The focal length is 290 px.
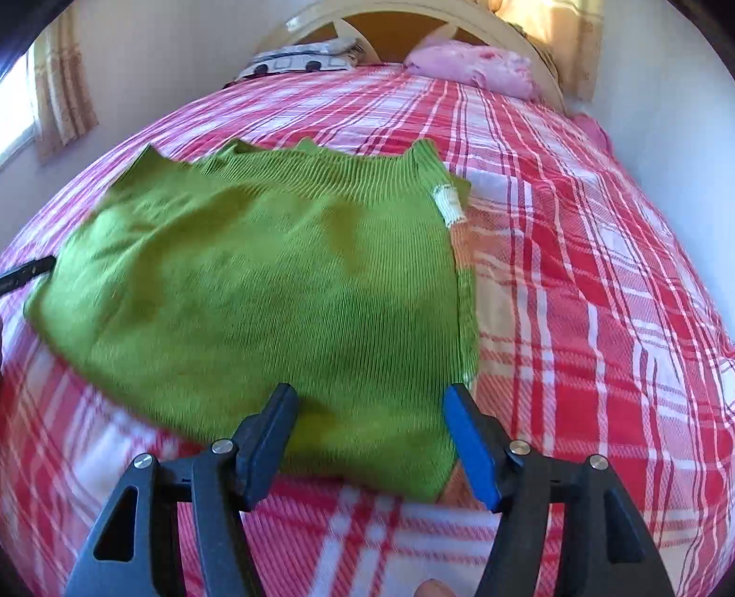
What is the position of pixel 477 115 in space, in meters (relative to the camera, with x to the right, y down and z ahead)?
(0.221, -0.373, 0.472)

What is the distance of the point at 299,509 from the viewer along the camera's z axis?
3.48 inches

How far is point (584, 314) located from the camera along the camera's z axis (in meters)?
0.153

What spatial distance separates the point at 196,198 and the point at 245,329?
0.533 ft

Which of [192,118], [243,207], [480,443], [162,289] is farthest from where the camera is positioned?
[192,118]

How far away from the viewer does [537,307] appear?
0.157m

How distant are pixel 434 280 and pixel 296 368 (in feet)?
0.244

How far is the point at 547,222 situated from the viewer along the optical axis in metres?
0.222

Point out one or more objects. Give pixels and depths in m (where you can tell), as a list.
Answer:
- white strip (449, 202): 0.173 m
- pink pillow (475, 70)
- headboard (460, 13)

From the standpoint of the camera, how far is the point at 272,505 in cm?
8.9

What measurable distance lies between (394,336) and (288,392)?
48 mm

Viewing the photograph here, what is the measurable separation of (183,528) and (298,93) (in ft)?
2.642

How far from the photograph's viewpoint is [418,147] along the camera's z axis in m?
0.231

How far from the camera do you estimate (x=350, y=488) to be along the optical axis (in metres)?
0.094

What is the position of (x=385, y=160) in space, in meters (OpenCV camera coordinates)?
(0.016, -0.127, 0.245)

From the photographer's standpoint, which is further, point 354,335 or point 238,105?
point 238,105

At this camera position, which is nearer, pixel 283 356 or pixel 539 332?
pixel 283 356

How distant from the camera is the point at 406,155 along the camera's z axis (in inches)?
9.26
